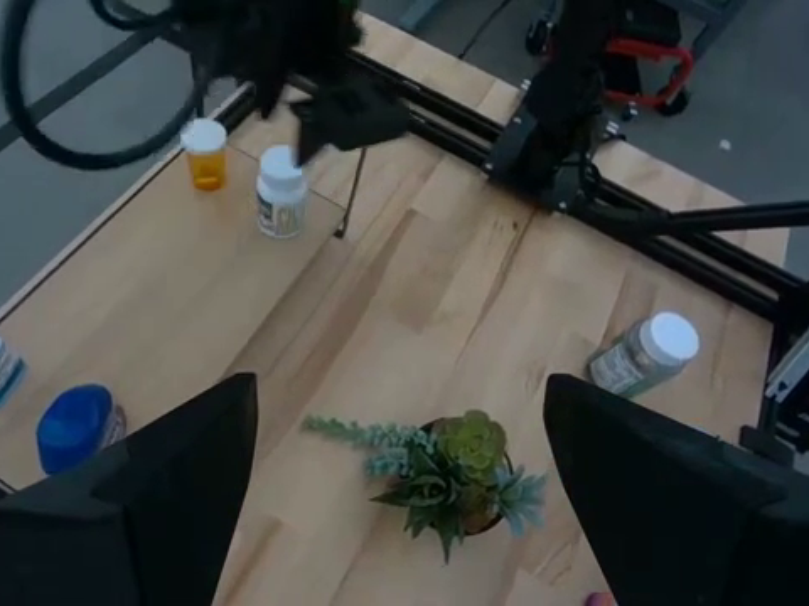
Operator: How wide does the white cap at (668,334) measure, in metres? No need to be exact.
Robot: 0.05 m.
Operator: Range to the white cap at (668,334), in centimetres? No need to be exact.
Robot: 52 cm.
